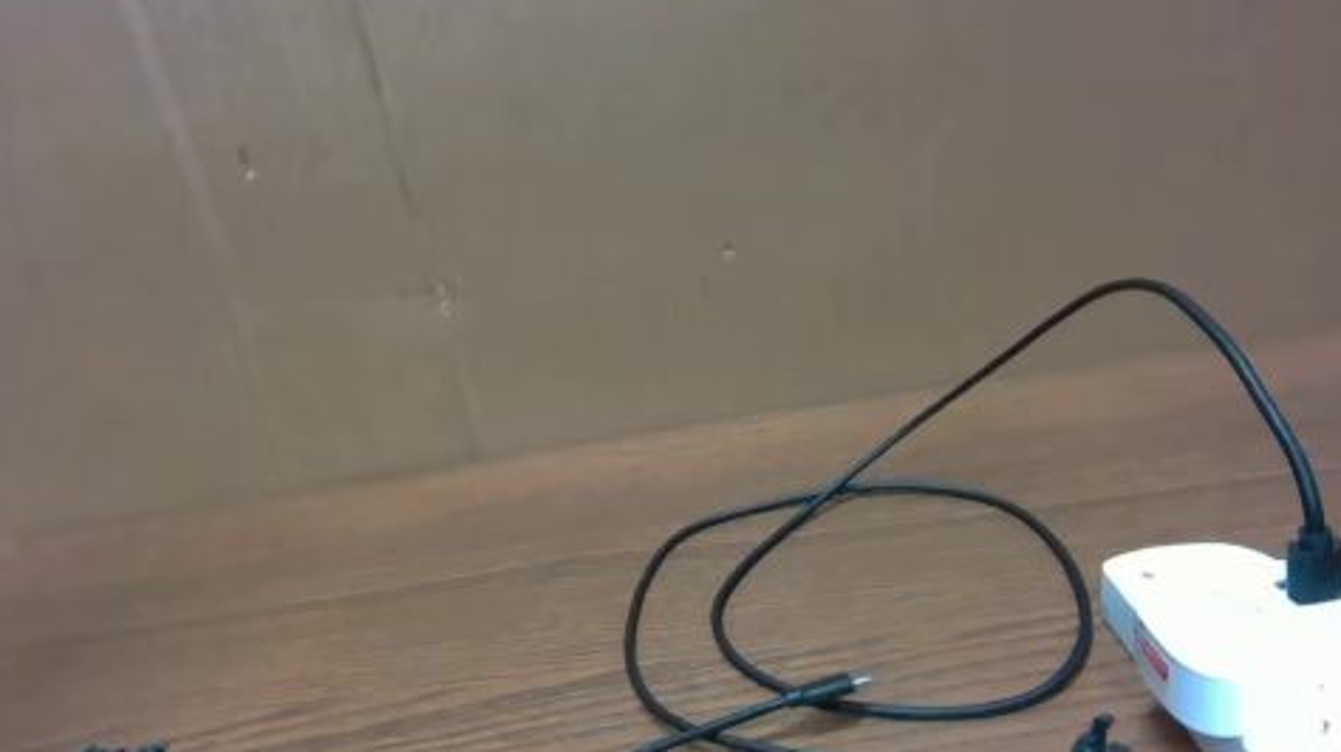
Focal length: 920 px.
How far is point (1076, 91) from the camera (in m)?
0.532
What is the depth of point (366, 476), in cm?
67.7
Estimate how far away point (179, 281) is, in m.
0.624
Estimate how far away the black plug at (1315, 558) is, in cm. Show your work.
Actual size ≈ 2.3 cm
Edge pixels: (1315, 530), (1315, 603)
Size in the image = 603 - 530 = 73 px
Depth = focal length * actual size / size in the image = 920 * 2.3 / 73 = 29.0 cm
